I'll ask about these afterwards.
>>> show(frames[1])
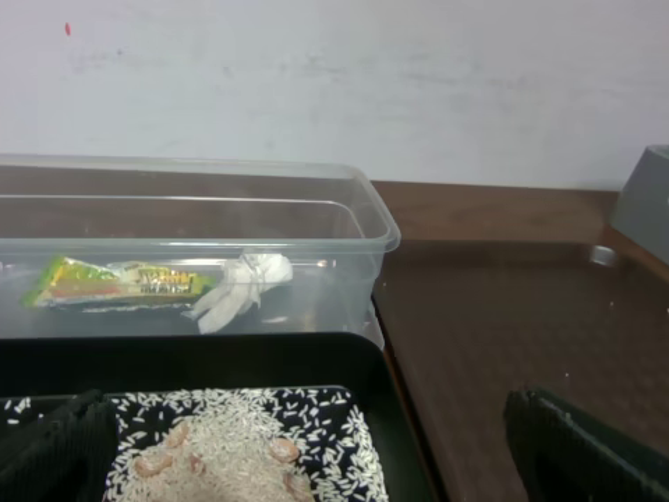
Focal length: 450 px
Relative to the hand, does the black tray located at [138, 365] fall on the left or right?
Left
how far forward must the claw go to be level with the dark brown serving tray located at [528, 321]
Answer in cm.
About 24.6 centimeters
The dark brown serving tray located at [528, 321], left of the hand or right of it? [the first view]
Right
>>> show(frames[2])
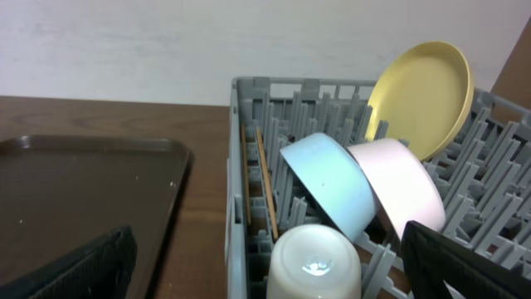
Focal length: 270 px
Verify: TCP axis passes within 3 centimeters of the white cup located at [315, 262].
No
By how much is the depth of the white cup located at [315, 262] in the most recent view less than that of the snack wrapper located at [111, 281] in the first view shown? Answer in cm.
10.0 centimeters
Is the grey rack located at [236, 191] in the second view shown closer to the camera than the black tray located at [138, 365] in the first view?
Yes
